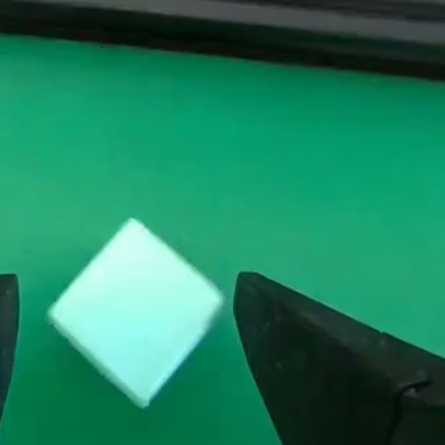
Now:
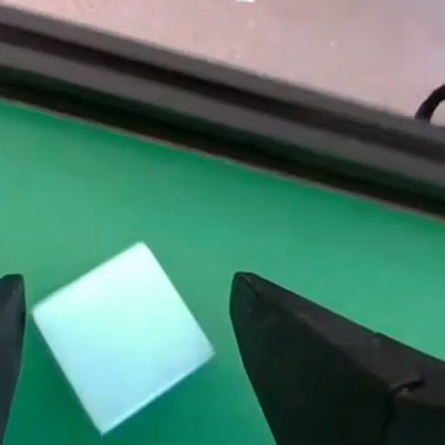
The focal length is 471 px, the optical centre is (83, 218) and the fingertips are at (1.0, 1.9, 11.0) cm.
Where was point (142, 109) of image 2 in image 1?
[142, 21]
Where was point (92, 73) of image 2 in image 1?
out of view
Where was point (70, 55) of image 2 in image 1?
out of view
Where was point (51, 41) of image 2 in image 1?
out of view
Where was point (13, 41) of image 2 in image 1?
out of view
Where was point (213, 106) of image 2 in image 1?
[209, 6]
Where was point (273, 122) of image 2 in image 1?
[272, 13]
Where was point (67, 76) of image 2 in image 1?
[66, 1]
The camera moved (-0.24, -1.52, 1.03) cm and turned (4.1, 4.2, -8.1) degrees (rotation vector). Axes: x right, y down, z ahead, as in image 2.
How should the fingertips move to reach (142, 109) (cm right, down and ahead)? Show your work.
In image 1: (142, 21)
Lens distortion: small
With the camera's turn undone = (142, 21) rotated by (-4.1, -4.2, 8.1) degrees = (130, 68)
Disparity in y = 68 - 109 = -41 px
Pixels from centre = 68 - 218 = -150 px
Depth = (focal length × move down - pixels from centre × move ahead) / disparity = (471 × (-1.52) - (-150) × 1.03) / (-41) = (-715.92 - (-154.5)) / (-41) = -561.42 / (-41) = 13.7 cm
Right of the camera = (x - centre x) × depth / focal length = (142 - 83) × 13.7 / 471 = 1.7 cm
Down from the camera = (y - centre y) × depth / focal length = (109 - 218) × 13.7 / 471 = -3.2 cm
From the fingertips = (right, down, depth) - fingertips = (1.7, -3.2, 13.7) - (1.0, 1.9, 11.0) = (0.7, -5.1, 2.7) cm
Between the fingers? no
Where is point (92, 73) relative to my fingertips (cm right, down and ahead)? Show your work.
In image 1: out of view, so can't triangulate
Estimated depth ≈ 13.2 cm
Right of the camera = (x - centre x) × depth / focal length = (92 - 83) × 13.2 / 471 = 0.3 cm
Down from the camera = (y - centre y) × depth / focal length = (73 - 218) × 13.2 / 471 = -4.1 cm
From the fingertips = (right, down, depth) - fingertips = (0.3, -4.1, 13.2) - (1.0, 1.9, 11.0) = (-0.7, -6.0, 2.2) cm
Between the fingers? no
